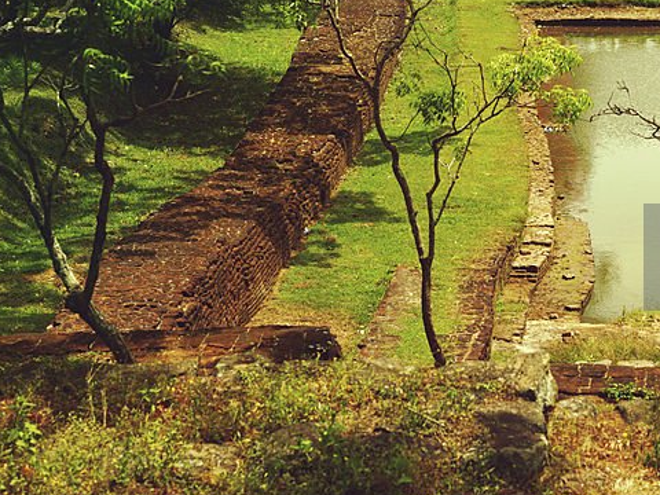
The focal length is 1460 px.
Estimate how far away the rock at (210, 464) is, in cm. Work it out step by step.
Opposite edges: (177, 462), (236, 465)
True size ≈ 30.9 cm
Apparent size = sqrt((236 - 177)^2 + (465 - 462)^2) = 59 px
Depth = focal length * true size / apparent size = 1460 * 30.9 / 59 = 764.6 cm
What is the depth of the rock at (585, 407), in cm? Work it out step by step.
Opposite edges: (554, 409), (611, 407)
True size ≈ 34.4 cm
Apparent size = sqrt((611 - 554)^2 + (409 - 407)^2) = 57 px
Depth = focal length * true size / apparent size = 1460 * 34.4 / 57 = 881.1 cm
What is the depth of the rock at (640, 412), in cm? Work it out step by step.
Opposite edges: (616, 403), (657, 405)
True size ≈ 24.3 cm
Apparent size = sqrt((657 - 616)^2 + (405 - 403)^2) = 41 px
Depth = focal length * true size / apparent size = 1460 * 24.3 / 41 = 865.3 cm
